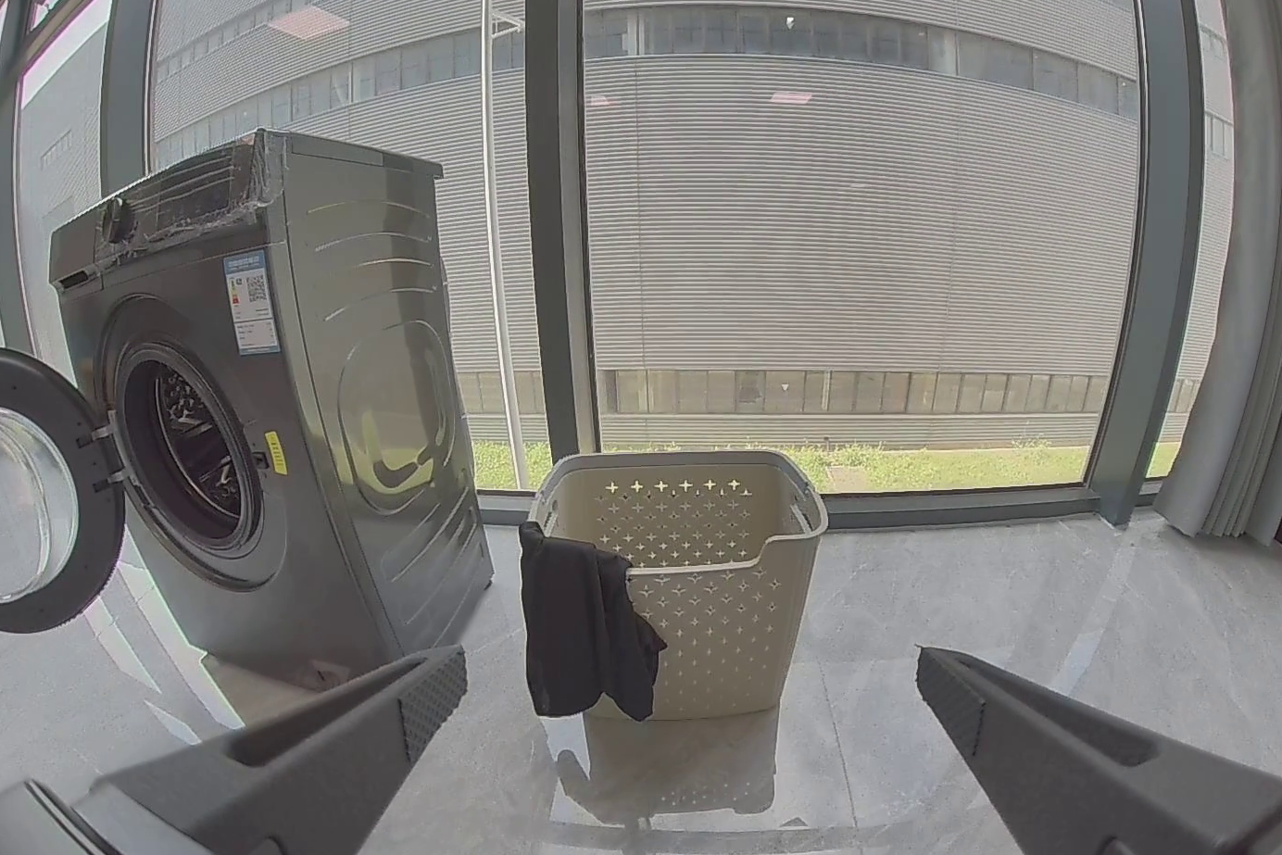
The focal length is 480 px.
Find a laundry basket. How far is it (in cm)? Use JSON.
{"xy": [718, 532], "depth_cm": 80.6}
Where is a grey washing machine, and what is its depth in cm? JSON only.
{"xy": [255, 305], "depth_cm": 40.3}
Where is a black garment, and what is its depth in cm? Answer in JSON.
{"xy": [588, 635], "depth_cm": 53.9}
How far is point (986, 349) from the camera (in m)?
1.060
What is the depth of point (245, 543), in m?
0.529
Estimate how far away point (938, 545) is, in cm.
106.5
